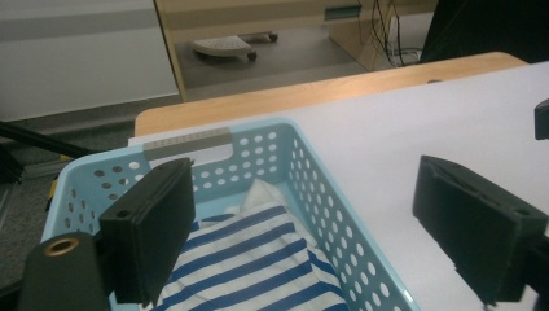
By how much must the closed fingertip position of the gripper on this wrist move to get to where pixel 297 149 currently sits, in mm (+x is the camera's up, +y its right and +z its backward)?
(12, 12, -164)

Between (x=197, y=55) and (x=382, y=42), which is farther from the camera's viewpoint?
(x=197, y=55)

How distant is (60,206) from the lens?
20.8 centimetres

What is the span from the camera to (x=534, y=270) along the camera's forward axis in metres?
0.060

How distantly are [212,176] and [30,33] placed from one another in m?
1.246

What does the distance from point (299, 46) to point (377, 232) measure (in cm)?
191.8

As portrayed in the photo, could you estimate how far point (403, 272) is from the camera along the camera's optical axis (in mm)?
256

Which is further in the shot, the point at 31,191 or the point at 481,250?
the point at 31,191

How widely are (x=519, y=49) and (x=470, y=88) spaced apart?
2.925 ft

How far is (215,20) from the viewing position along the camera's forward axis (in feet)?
4.234

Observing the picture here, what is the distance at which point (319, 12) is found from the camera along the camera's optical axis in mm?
1424

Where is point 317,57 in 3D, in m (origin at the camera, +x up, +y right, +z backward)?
(0.650, 0.296, -1.872)

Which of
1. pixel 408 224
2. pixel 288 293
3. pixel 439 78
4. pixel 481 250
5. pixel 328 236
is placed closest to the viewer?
pixel 481 250

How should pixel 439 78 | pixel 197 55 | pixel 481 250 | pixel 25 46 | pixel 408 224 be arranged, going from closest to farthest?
pixel 481 250
pixel 408 224
pixel 439 78
pixel 25 46
pixel 197 55

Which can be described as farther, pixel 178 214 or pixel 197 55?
pixel 197 55

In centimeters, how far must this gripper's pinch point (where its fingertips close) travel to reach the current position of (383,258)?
10.9

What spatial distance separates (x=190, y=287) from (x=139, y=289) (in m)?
0.177

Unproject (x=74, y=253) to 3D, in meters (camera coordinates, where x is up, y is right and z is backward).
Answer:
(-0.021, -0.042, -0.058)

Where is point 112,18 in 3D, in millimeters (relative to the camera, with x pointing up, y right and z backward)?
(548, -650, -1118)

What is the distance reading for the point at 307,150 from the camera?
0.831 ft

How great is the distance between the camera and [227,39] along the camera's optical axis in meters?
1.797

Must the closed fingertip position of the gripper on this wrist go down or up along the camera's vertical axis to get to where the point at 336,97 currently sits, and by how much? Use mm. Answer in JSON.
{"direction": "up", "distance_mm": 108}

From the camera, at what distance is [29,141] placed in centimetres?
104.8

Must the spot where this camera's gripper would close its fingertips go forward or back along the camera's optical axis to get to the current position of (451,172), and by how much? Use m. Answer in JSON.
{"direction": "back", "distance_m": 0.034}

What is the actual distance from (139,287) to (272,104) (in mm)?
432

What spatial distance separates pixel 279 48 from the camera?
1.962m

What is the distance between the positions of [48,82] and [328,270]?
1.444 metres
